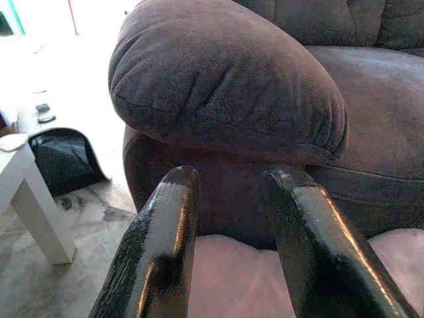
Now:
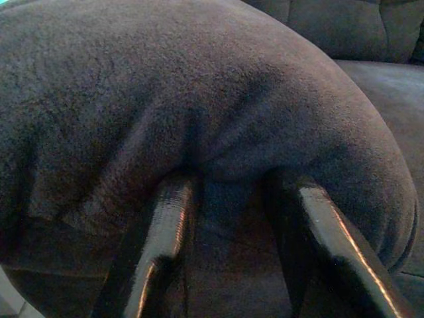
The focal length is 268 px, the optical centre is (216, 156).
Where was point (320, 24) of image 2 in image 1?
[300, 16]
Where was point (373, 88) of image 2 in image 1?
[340, 64]
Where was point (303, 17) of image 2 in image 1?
[286, 11]
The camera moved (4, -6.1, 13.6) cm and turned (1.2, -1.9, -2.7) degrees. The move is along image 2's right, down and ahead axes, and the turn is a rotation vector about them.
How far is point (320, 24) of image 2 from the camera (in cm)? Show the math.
In image 1: (300, 16)
Lens distortion: small
With the camera's turn undone = (300, 16) rotated by (-1.2, 1.9, 2.7) degrees = (315, 26)
Parallax in x = 315 − 320 = -5 px, too small to triangulate
Depth ≈ 59.2 cm
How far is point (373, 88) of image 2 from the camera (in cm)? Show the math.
In image 1: (340, 64)
Lens distortion: small
With the camera's turn undone = (340, 64) rotated by (-1.2, 1.9, 2.7) degrees = (354, 75)
Parallax in x = 354 − 373 = -19 px
Pixels from centre = 354 − 216 = 138 px
Depth = (focal length × move right − pixels from centre × move ahead) ÷ parallax = (268 × 4 − 138 × 13.6) ÷ (-19) = (1072 − 1876.8) ÷ (-19) = -804.8 ÷ (-19) = 42.4 cm
